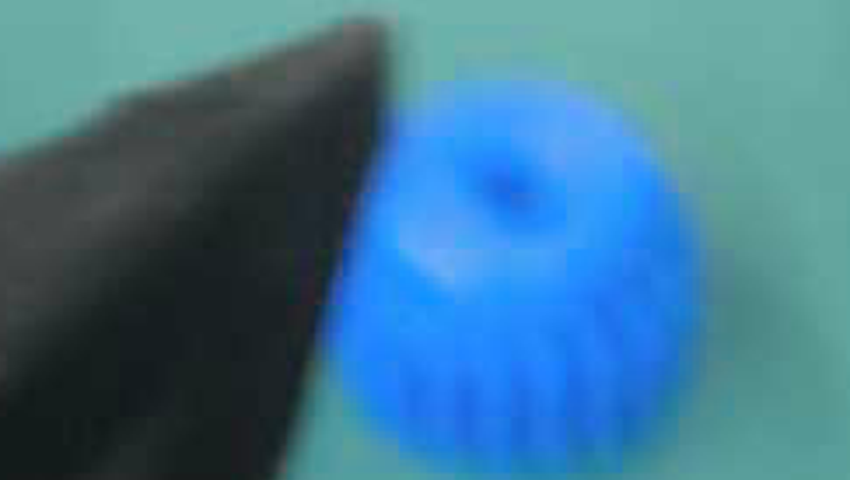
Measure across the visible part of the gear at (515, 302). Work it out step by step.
True size: about 6.9 cm
Edges: (503, 469), (532, 82)
Size in pixels = sqrt((532 - 503)^2 + (469 - 82)^2) = 388 px
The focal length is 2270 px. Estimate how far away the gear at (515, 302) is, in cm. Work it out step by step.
Depth = focal length * true size / size in pixels = 2270 * 6.9 / 388 = 40.4 cm
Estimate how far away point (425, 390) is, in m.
0.39
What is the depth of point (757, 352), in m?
0.42
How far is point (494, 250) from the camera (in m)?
0.38
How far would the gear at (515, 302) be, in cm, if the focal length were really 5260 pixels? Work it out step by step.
Depth = focal length * true size / size in pixels = 5260 * 6.9 / 388 = 93.5 cm
